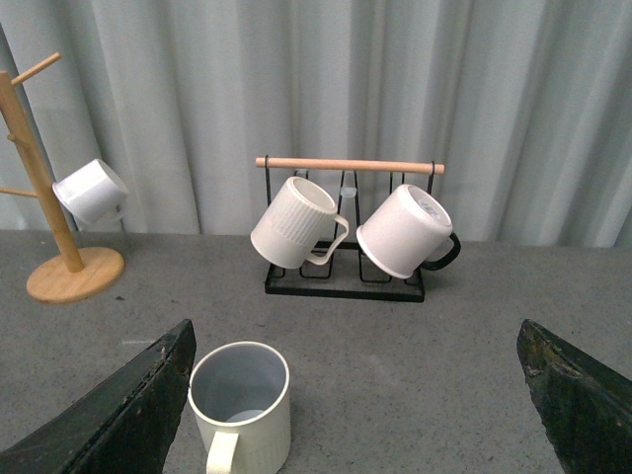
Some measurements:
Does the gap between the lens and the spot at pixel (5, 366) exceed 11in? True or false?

true

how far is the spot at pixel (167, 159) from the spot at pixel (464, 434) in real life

about 22.0in

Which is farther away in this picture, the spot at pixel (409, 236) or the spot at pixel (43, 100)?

the spot at pixel (43, 100)

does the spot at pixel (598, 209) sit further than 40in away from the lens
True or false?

false

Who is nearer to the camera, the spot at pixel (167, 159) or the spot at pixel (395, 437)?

the spot at pixel (395, 437)

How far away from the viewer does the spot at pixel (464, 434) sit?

about 14.8in

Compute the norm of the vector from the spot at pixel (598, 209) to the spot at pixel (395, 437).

about 21.5in

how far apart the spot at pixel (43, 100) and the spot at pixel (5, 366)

about 15.0in

